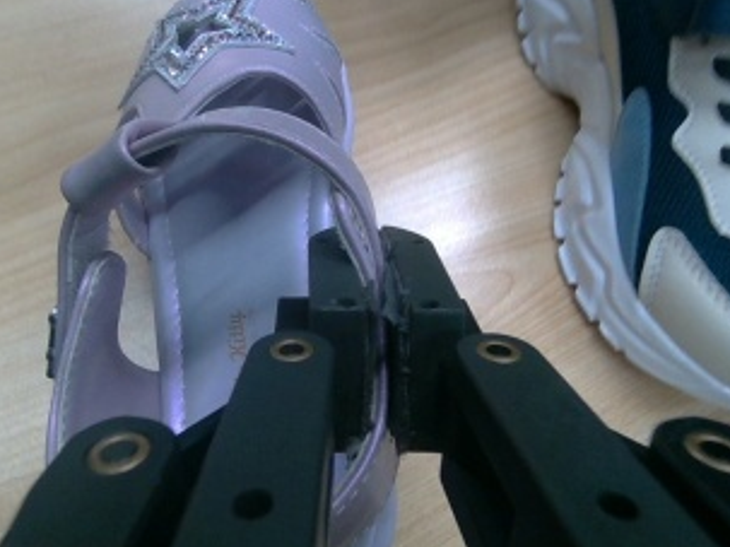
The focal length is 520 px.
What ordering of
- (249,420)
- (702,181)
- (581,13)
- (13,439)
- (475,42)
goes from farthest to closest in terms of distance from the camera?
(475,42) → (581,13) → (702,181) → (13,439) → (249,420)

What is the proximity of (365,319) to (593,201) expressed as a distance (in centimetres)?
14.3

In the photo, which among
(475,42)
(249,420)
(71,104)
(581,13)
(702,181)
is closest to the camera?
(249,420)

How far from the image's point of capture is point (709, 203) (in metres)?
0.17

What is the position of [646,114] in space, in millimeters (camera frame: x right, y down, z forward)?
(94, -53, 180)

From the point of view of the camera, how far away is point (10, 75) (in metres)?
0.19

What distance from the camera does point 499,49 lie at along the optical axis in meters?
0.25

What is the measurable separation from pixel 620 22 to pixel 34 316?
22.6 centimetres

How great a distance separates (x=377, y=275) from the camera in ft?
0.34

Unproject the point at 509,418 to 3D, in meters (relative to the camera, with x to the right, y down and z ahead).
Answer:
(0.017, 0.018, 0.064)

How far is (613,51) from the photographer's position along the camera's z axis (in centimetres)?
20.1

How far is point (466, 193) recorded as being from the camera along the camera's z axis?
21.4 centimetres

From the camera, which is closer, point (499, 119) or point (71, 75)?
point (71, 75)

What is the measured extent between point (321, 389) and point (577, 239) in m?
0.16

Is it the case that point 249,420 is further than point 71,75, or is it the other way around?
point 71,75

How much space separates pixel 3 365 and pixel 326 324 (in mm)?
125

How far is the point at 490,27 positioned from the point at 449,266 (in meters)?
0.13

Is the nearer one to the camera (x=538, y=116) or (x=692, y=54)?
(x=692, y=54)

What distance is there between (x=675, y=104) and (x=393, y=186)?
0.319 feet

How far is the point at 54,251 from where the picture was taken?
0.17 m

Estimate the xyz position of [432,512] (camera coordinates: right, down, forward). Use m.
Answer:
(0.021, 0.074, 0.162)

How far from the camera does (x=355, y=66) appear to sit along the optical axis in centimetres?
23.0

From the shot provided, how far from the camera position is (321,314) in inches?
3.37
